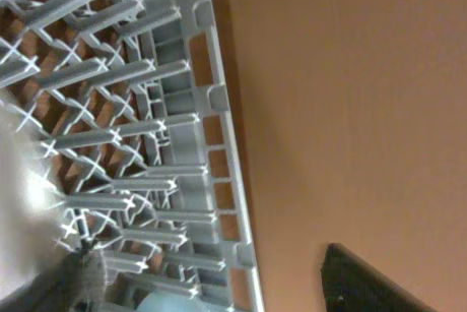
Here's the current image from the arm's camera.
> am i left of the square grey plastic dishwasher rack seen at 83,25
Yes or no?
No.
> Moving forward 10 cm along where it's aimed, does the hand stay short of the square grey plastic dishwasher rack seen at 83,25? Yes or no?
Yes.
